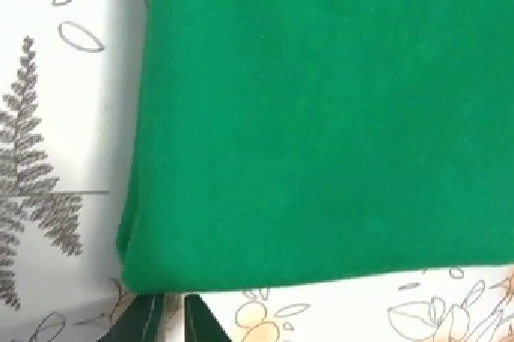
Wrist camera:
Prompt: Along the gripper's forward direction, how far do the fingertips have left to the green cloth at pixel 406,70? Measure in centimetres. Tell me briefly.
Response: 4.4 cm more.

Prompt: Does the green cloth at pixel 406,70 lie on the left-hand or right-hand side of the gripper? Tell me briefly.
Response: Should be right.

